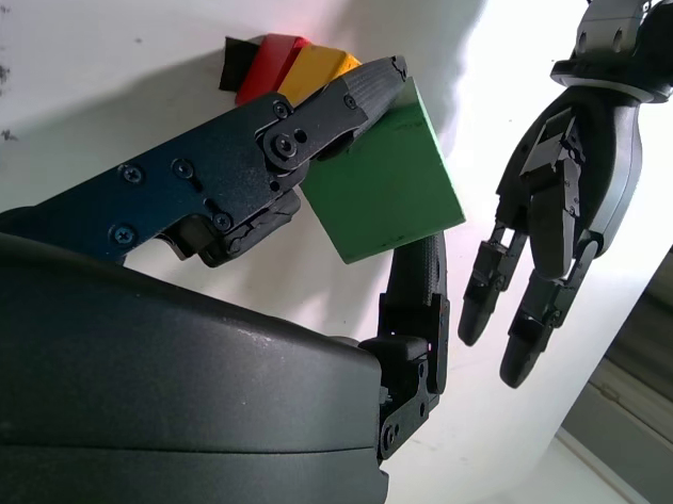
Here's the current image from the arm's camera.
(1) Would you say the surface at x=357, y=45 is behind the yellow block at pixel x=315, y=67, depth-wise, from the camera's view?
Solution: Yep
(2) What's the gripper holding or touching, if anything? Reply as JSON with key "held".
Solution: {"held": "green block"}
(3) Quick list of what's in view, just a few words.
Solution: Two black robot hands, coloured blocks, white surface
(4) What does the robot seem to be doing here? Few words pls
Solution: Picking up or placing blocks
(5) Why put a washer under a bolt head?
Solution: It spreads the clamping load over a wider area and protects the surface underneath.
(6) farther from camera: the surface at x=532, y=126 or the surface at x=480, y=374?
Solution: surface at x=480, y=374
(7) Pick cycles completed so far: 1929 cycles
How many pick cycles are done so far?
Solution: 1929 pick cycles have been completed so far.
(8) What is the distance between the camera and the surface at x=583, y=478? Use cm. Just the number.
Solution: 82.1
